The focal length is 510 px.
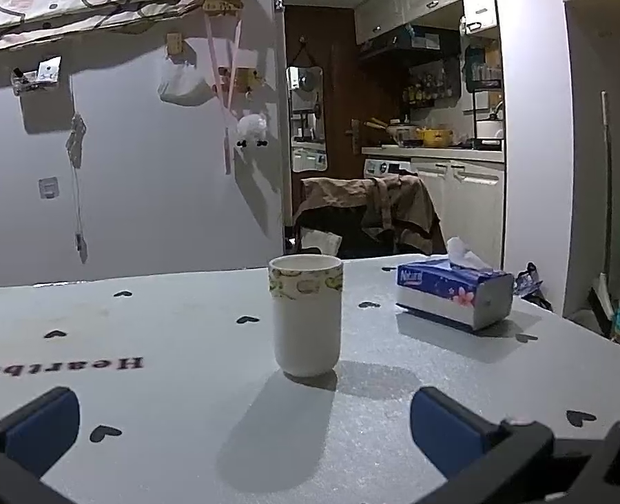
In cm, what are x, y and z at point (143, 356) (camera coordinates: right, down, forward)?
(-17.2, 10.8, 50.7)

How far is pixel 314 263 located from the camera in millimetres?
478

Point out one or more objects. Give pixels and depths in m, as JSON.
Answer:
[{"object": "blue tissue box", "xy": [455, 293], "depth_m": 0.559}]

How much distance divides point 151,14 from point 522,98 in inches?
57.93

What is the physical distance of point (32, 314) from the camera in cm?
63.5

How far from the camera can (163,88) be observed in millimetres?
1337

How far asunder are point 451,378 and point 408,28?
2923 millimetres

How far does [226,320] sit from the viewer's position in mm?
615

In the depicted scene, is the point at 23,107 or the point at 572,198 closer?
the point at 23,107

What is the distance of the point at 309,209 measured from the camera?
4.938 ft

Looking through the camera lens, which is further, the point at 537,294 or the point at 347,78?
the point at 347,78

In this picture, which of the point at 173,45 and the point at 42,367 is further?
the point at 173,45

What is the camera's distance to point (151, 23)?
1.282 metres

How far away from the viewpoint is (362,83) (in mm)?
3672

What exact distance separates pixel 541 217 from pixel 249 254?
1184mm

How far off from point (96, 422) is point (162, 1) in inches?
48.63

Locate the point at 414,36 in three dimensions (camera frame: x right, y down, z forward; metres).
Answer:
(0.674, -1.329, 2.962)

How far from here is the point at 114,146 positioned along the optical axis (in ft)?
4.369
